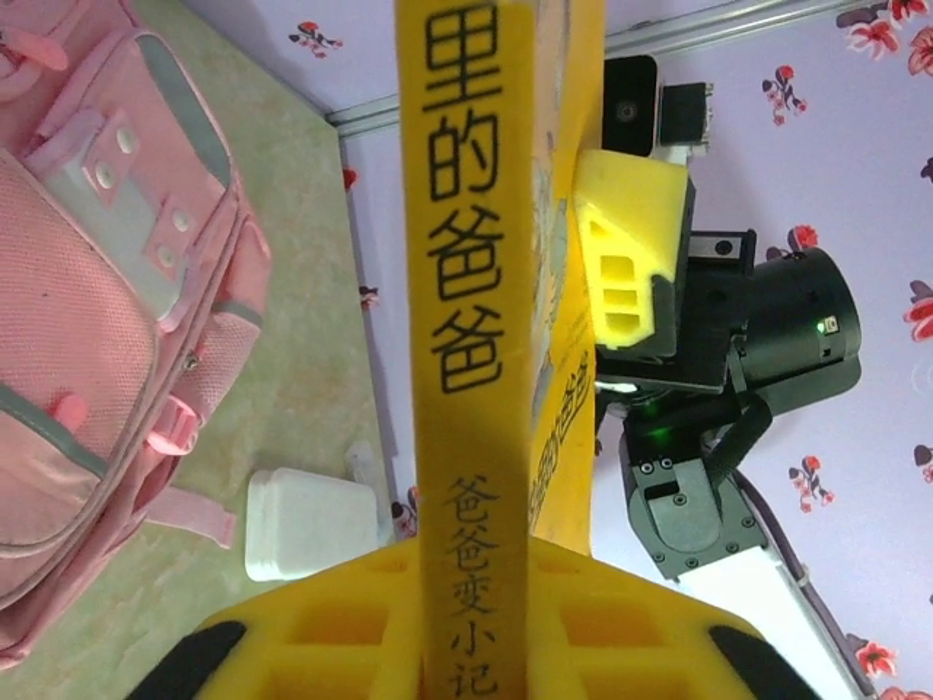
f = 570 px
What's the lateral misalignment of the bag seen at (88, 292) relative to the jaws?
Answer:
186 mm to the left
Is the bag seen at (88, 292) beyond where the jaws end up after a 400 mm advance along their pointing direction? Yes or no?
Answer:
No
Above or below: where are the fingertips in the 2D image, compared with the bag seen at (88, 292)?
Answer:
Below
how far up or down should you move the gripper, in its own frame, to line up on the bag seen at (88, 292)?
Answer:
36 mm down
